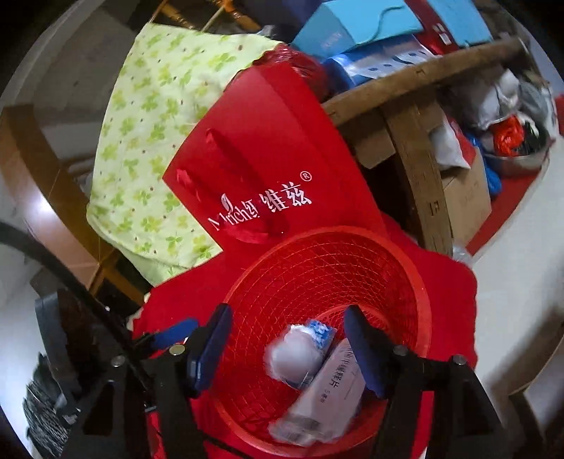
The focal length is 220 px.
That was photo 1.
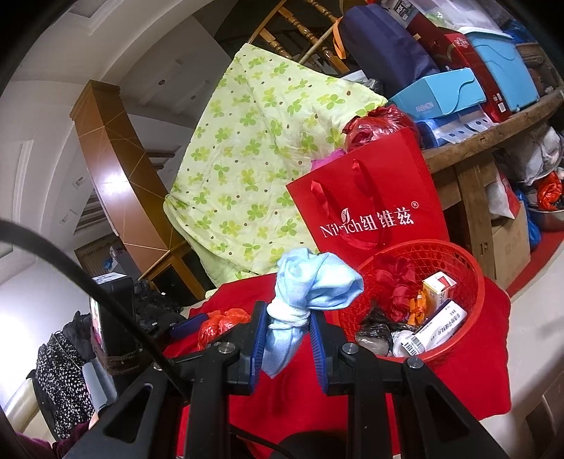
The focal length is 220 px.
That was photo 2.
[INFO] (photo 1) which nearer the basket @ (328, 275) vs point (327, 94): The basket @ (328, 275)
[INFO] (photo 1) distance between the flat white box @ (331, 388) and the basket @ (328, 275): 0.15 m
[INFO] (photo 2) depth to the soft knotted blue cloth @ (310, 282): 0.10 m
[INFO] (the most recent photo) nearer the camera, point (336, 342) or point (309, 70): Point (336, 342)
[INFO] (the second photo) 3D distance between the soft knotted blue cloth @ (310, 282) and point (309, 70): 1.09 m
